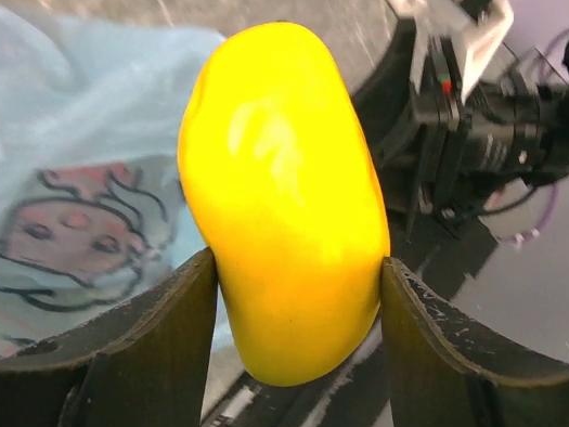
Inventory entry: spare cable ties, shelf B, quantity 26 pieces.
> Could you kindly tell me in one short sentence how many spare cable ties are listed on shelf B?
The entry lists 26 pieces.
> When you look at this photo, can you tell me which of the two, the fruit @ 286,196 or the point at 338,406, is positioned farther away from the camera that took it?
the point at 338,406
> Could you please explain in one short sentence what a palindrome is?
A palindrome is a word or phrase that reads the same forwards and backwards.
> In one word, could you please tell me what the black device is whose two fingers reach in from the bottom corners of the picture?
Gripper
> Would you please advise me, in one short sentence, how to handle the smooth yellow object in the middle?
Hold it gently but firmly from both sides, as its smooth, shiny surface could slip.
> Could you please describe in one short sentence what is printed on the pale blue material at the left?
It has a reddish cartoon face with dark outlines printed on it.
